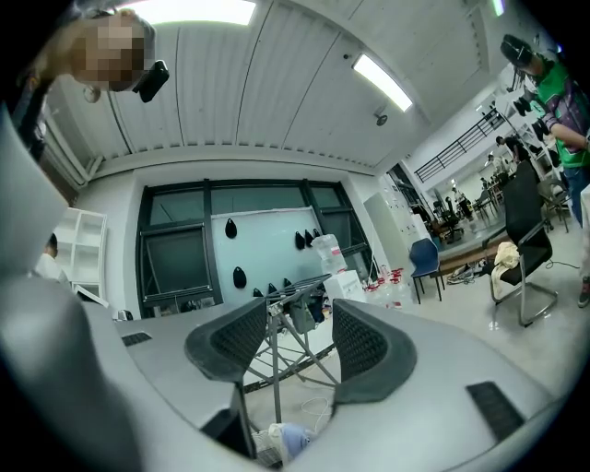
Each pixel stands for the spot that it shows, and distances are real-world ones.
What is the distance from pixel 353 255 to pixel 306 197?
1360mm

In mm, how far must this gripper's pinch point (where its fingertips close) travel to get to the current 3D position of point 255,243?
1764

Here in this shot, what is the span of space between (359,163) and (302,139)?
166.4cm

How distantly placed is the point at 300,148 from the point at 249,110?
3.407 ft

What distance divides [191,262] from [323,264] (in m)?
1.590

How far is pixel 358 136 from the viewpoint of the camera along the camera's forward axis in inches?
84.21

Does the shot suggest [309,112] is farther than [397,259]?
No

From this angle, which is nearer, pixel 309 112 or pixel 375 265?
pixel 309 112

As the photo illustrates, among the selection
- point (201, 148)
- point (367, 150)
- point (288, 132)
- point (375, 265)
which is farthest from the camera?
point (367, 150)

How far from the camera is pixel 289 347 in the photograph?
1082 mm

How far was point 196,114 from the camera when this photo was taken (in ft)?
3.673

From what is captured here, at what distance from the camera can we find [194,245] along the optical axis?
1525mm

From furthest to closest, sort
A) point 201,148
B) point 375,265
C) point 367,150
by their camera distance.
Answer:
1. point 367,150
2. point 375,265
3. point 201,148

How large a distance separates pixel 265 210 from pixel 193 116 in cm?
153.5

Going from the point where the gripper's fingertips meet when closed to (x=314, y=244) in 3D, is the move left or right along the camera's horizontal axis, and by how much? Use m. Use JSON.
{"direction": "right", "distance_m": 0.235}

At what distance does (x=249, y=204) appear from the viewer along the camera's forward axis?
205.8 cm

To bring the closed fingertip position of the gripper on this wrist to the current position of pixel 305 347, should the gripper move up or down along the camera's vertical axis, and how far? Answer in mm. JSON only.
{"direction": "down", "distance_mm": 612}

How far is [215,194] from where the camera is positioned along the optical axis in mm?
1908

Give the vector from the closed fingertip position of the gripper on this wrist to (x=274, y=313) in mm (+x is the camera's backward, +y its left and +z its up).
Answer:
(-511, 97, -367)

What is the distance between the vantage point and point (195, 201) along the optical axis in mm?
1752

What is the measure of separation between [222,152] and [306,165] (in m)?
1.322

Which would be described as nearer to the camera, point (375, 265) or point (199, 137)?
point (199, 137)

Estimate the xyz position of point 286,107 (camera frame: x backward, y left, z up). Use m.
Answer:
(-1.416, 0.115, 1.499)

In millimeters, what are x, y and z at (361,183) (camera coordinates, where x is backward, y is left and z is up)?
(-2771, -1426, 953)

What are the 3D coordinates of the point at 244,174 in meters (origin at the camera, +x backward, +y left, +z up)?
(-1.969, 0.766, 0.808)

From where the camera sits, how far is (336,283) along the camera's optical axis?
1.315m

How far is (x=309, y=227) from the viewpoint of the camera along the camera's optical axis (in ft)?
7.251
